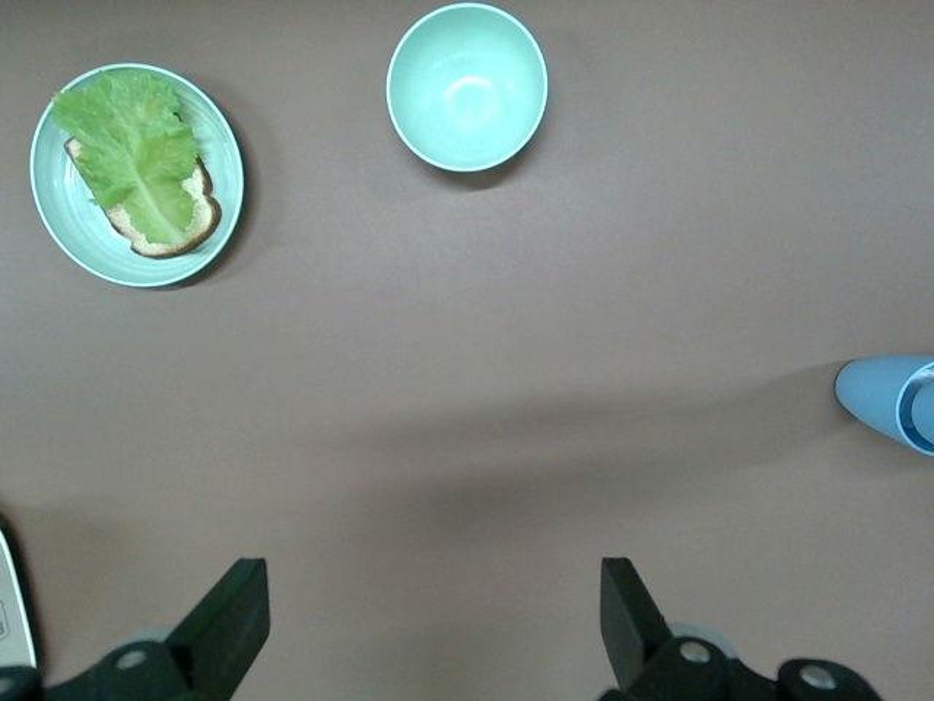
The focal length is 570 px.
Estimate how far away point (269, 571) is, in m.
0.583
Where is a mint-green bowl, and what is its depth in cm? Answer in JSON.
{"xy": [469, 76], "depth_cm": 50.2}
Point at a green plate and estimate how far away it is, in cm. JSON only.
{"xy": [79, 227], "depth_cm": 53.4}
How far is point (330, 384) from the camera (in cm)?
55.5
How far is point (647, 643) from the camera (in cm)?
11.3
